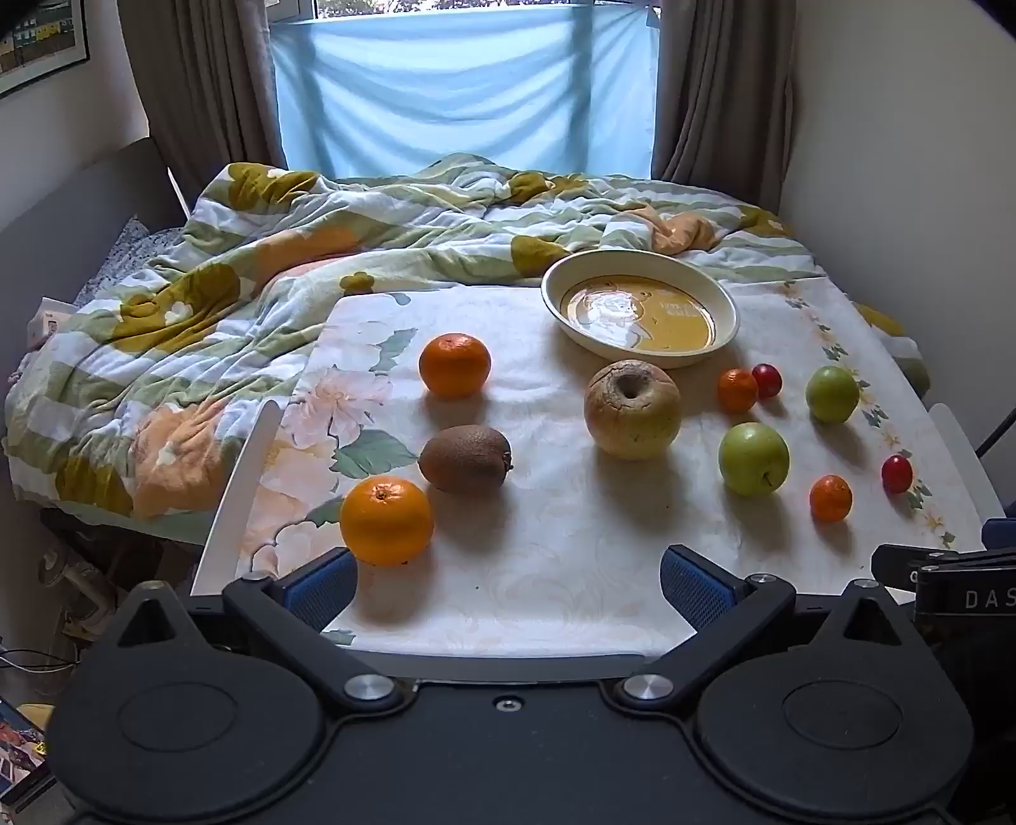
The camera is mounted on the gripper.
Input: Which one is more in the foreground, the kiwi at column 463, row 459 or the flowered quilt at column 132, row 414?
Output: the kiwi
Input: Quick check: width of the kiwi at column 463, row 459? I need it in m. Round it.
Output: 0.06 metres
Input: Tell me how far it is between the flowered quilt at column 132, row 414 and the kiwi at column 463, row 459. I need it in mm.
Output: 735 millimetres
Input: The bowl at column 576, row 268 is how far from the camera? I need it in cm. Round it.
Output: 49 centimetres
